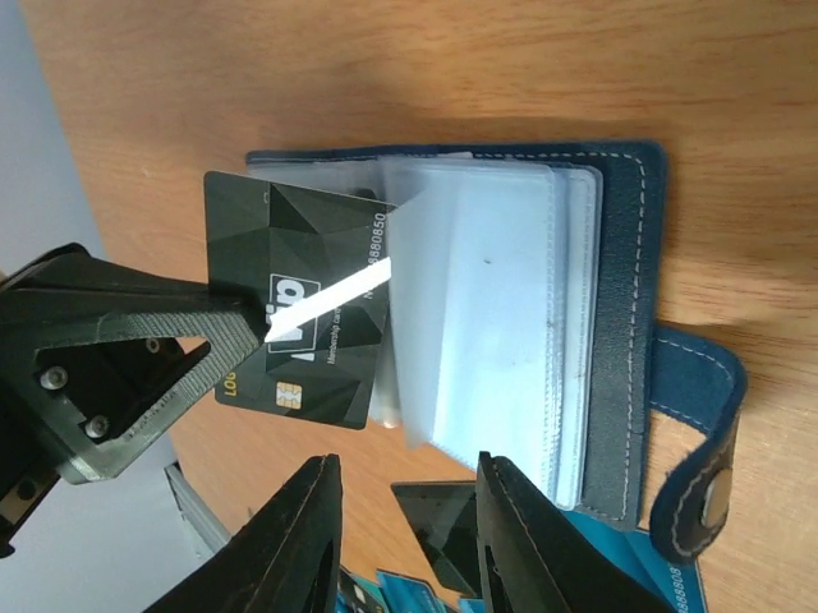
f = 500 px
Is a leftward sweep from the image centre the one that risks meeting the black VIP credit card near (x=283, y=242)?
yes
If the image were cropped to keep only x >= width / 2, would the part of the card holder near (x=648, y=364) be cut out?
no
